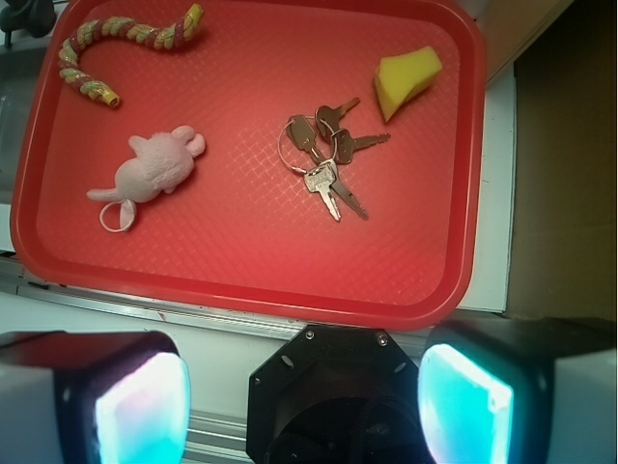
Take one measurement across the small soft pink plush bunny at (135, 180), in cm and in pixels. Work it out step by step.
Actual size ≈ 11.7 cm
Opposite edges: (99, 216), (190, 126)
Apparent size = sqrt((190 - 99)^2 + (216 - 126)^2) = 128 px
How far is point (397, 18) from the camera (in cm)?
29.0
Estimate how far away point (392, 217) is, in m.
0.281
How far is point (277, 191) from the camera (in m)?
0.283
